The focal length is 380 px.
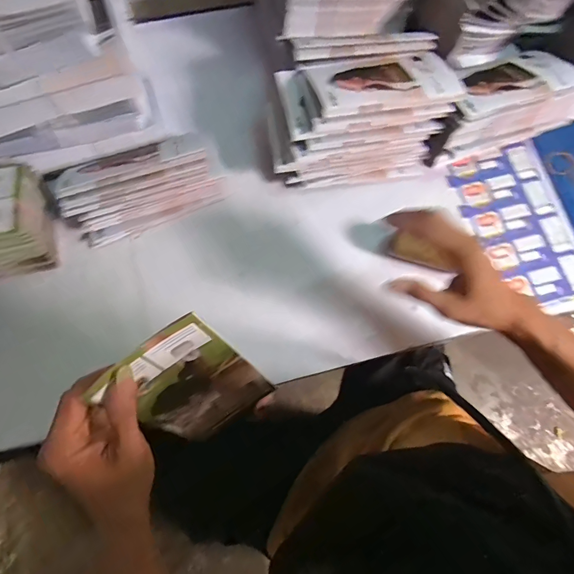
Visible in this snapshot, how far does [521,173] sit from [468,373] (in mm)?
857

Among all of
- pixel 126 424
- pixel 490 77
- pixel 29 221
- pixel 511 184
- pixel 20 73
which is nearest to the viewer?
pixel 126 424

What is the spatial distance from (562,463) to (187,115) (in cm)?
141.5

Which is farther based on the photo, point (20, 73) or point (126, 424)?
point (20, 73)

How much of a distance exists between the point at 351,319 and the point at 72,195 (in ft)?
1.210

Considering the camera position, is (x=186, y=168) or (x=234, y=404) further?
(x=186, y=168)

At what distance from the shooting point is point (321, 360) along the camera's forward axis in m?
0.484

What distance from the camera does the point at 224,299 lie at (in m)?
0.499

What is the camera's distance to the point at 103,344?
0.476m

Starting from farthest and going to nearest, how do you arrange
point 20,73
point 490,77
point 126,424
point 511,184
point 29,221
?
point 511,184 > point 490,77 > point 29,221 > point 20,73 > point 126,424

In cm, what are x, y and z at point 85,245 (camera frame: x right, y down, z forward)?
(-26.3, -5.4, 49.5)

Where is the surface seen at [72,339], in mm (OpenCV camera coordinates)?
(-270, 66, 476)

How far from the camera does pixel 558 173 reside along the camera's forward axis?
0.549m

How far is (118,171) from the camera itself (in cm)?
43.9

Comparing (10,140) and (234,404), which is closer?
(234,404)

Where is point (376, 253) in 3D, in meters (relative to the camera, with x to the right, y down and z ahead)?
(0.120, -0.045, 0.505)

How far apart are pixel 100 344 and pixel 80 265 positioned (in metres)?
0.105

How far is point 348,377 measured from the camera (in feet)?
2.251

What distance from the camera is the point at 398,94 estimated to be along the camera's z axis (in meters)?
0.444

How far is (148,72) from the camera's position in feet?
1.803

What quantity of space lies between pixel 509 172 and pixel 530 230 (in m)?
0.093

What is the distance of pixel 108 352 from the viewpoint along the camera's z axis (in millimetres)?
475

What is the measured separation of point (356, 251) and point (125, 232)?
0.309 meters
